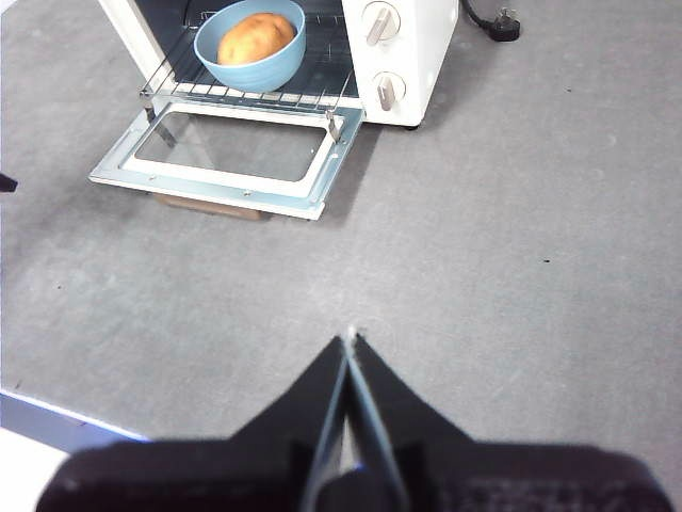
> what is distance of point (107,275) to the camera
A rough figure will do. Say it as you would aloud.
fifty-three centimetres
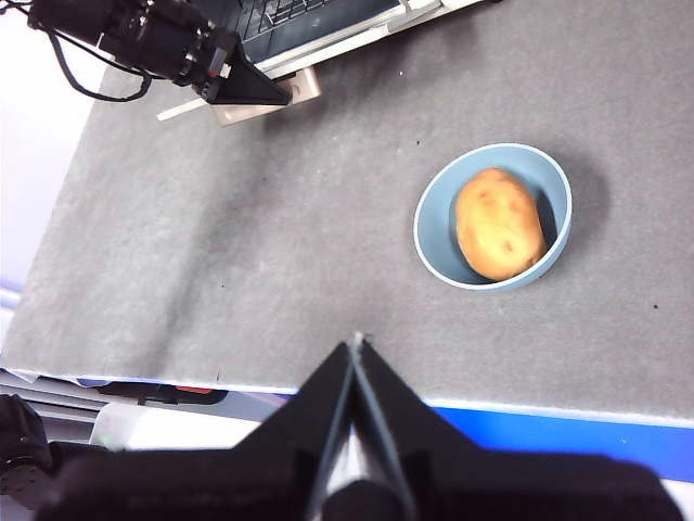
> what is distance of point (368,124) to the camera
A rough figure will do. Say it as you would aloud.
fifty-five centimetres
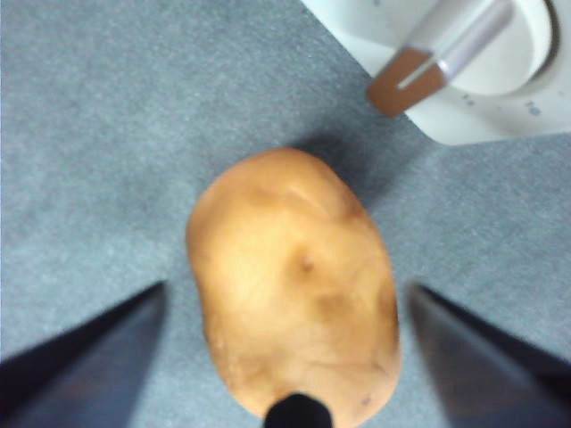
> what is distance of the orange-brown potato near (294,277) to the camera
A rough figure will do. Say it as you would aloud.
ten centimetres
